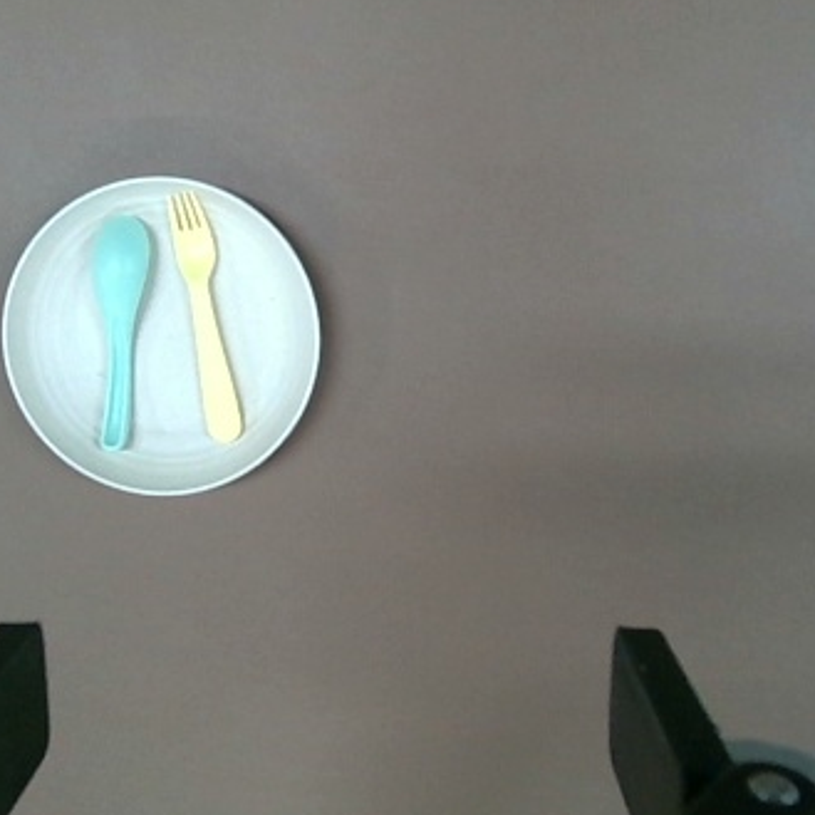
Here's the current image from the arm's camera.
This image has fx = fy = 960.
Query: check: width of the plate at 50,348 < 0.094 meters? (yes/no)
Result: No
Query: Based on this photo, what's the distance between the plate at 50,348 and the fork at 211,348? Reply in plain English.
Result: Estimated: 0.106 meters.
